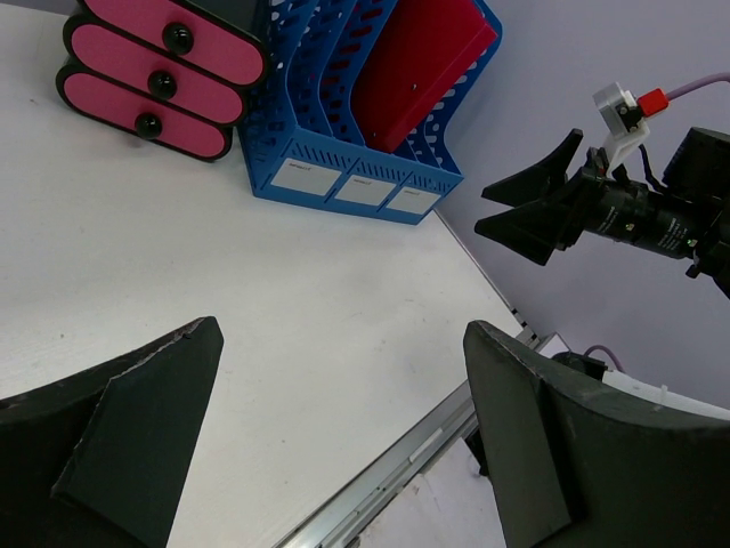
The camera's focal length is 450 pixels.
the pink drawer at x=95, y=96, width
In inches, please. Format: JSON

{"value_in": 1.7}

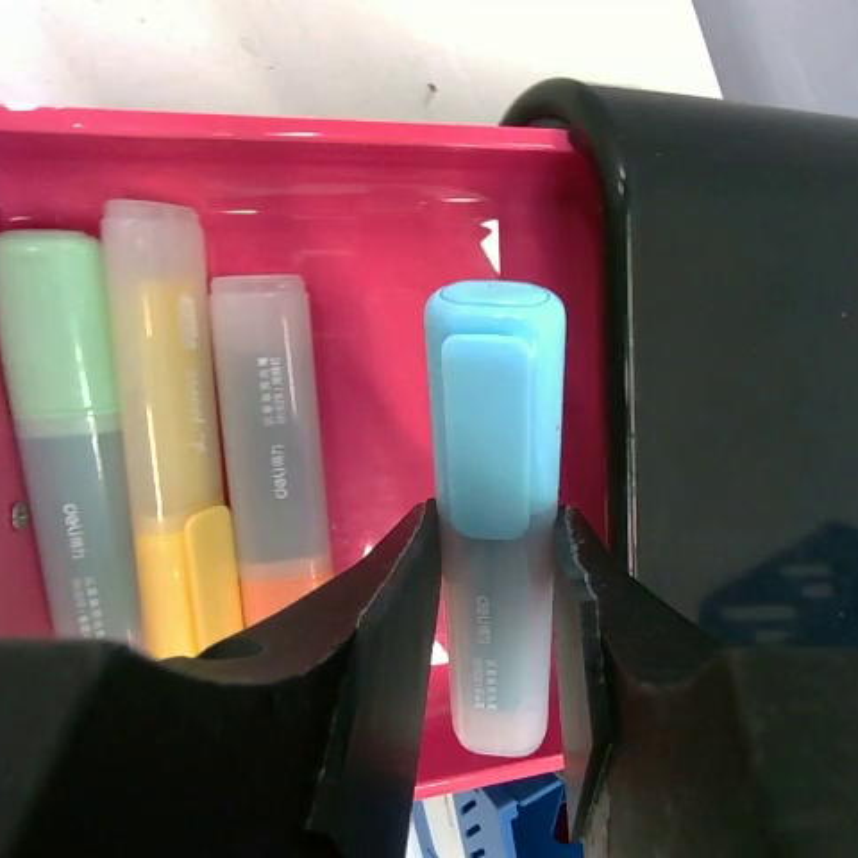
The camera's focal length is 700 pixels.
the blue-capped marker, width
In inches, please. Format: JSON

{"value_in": 0.8}

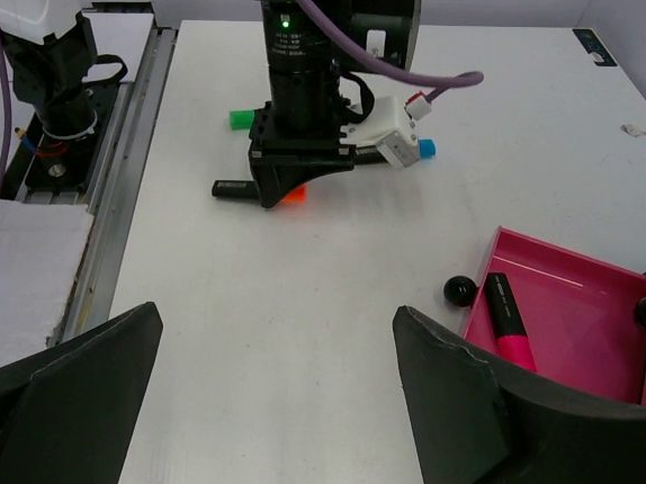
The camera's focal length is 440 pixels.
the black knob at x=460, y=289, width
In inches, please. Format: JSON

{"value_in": 1.1}

